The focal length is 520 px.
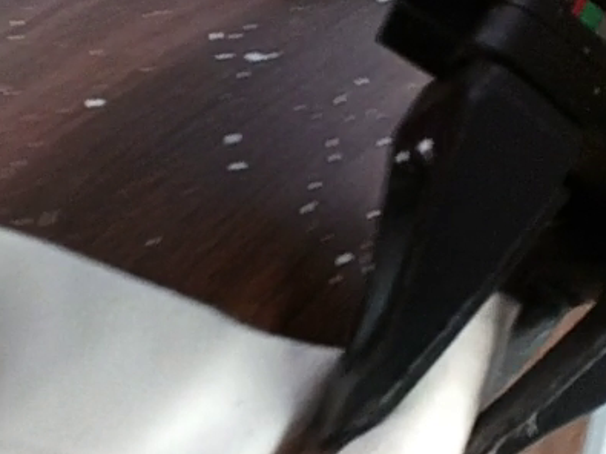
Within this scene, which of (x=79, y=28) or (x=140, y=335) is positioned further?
(x=79, y=28)

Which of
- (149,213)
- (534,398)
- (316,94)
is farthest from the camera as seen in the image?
(316,94)

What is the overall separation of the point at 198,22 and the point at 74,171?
77mm

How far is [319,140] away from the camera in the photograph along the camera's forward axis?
6.60 inches

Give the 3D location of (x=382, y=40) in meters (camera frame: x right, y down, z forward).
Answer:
(0.019, -0.046, 0.120)

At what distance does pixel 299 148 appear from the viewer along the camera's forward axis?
161 millimetres

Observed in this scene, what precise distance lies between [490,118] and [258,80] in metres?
0.111

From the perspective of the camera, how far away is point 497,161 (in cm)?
7.3

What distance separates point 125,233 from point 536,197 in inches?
3.60

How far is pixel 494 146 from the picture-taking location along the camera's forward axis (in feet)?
0.237

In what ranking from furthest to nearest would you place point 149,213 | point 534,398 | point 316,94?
point 316,94, point 149,213, point 534,398

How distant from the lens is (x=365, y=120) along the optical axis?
0.603ft

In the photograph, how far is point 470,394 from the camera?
0.330ft

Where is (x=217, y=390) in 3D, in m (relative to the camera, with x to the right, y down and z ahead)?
(-0.017, 0.032, 0.097)

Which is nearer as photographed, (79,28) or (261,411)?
(261,411)

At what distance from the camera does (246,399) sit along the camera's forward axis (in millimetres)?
99

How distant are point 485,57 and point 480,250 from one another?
30 millimetres

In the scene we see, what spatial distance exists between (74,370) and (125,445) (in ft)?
0.058

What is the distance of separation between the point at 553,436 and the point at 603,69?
0.137m

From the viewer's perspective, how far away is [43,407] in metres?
0.086

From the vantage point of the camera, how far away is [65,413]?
0.087 metres

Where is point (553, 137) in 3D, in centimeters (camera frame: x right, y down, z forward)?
(3.7, -1.4, 7.0)
